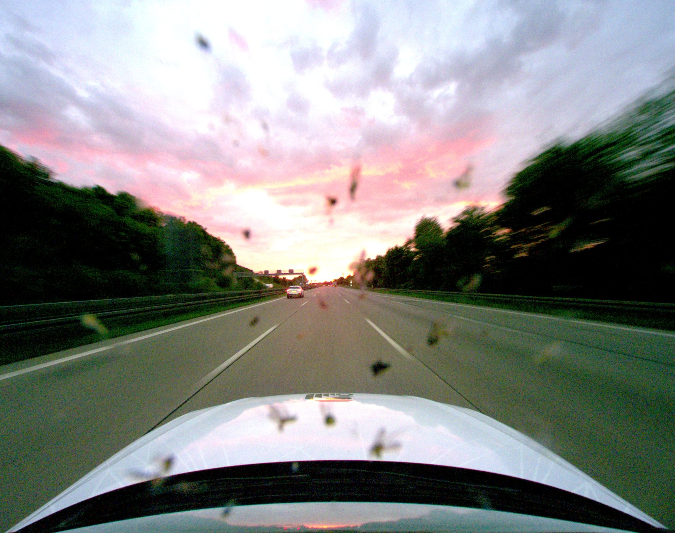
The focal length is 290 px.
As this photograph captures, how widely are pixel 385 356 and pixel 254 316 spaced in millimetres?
10264

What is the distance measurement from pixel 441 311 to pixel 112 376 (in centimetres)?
1430

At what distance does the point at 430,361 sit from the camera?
582cm

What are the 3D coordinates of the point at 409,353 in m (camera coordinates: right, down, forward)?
(1.57, 1.89, 6.43)

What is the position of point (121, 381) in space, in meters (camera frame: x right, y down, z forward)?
(-3.60, 1.89, 4.65)

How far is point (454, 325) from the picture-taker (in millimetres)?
10640

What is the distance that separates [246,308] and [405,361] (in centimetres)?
1634

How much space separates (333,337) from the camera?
8.32m

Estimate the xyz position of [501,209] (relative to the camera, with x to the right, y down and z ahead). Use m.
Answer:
(10.31, -3.47, 19.22)

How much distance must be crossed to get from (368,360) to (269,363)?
1974 mm

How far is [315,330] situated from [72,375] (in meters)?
6.33

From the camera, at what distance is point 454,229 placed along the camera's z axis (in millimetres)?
30787

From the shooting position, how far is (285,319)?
1331 centimetres

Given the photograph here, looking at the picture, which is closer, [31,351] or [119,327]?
[31,351]

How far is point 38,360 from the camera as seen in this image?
603 centimetres

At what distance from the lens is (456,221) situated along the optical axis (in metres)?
30.3

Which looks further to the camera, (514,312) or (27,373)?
(514,312)

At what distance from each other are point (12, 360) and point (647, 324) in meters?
17.1

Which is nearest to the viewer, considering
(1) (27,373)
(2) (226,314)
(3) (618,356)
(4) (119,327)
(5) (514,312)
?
(1) (27,373)

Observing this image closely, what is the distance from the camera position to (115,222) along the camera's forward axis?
51919 mm

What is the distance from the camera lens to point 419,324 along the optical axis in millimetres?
10983

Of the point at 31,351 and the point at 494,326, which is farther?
the point at 494,326

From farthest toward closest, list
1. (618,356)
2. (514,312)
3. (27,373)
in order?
(514,312) > (618,356) > (27,373)
